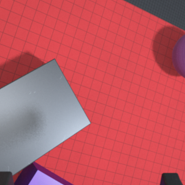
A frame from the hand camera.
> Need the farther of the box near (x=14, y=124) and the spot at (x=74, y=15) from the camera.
spot at (x=74, y=15)
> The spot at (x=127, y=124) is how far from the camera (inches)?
11.9
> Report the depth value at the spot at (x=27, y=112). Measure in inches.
8.8
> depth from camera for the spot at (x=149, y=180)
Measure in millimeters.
311
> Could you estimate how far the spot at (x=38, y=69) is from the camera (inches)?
9.0
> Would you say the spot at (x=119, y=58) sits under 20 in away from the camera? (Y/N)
Y
